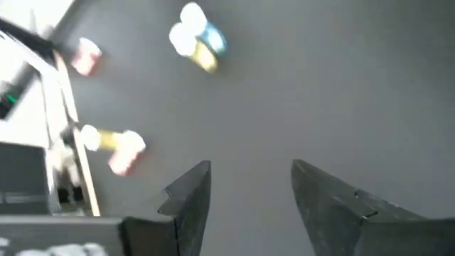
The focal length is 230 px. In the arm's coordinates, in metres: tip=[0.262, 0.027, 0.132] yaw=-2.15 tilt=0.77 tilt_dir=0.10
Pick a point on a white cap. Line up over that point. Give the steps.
White cap: at (183, 41)
Going straight down, the gripper lands at: (314, 174)
Gap right in the picture ≈ -0.125 m
Gap up in the picture ≈ 0.156 m
Picture right, in the arm's axes = (cos(yaw), sin(yaw)) = (cos(-2.15), sin(-2.15)) = (-0.547, -0.837)
Picture up, in the arm's axes = (-sin(yaw), cos(yaw)) = (0.837, -0.547)
Move = gap right · picture right + gap up · picture up = -0.125 · (-0.547, -0.837) + 0.156 · (0.837, -0.547) = (0.199, 0.019) m
Target = tip + move = (0.262, 0.027) + (0.199, 0.019) = (0.461, 0.046) m
Length of the move = √(0.199² + 0.019²) = 0.200 m
Lined up to begin with (within 0.02 m)? 0.200 ≥ 0.02, so no
